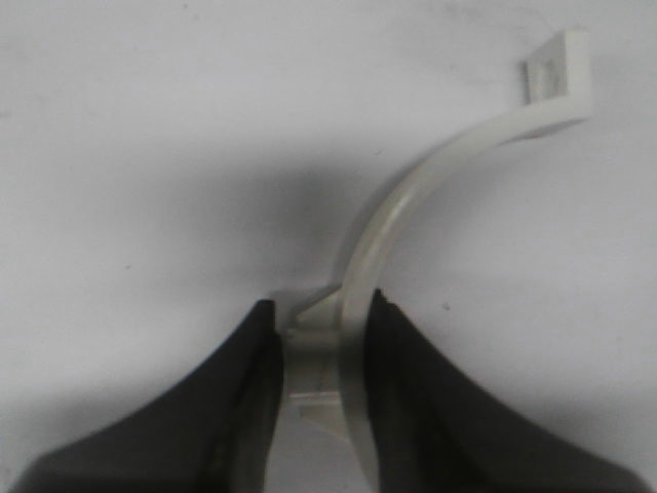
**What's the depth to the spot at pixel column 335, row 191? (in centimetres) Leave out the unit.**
13.4

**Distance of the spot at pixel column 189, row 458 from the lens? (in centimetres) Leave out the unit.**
6.1

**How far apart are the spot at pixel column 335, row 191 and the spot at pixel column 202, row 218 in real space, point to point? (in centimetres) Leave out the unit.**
3.5

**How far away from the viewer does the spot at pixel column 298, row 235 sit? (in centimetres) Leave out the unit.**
13.3

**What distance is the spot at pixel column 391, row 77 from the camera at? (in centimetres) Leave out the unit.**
13.7

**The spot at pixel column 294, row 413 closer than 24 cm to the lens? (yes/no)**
yes

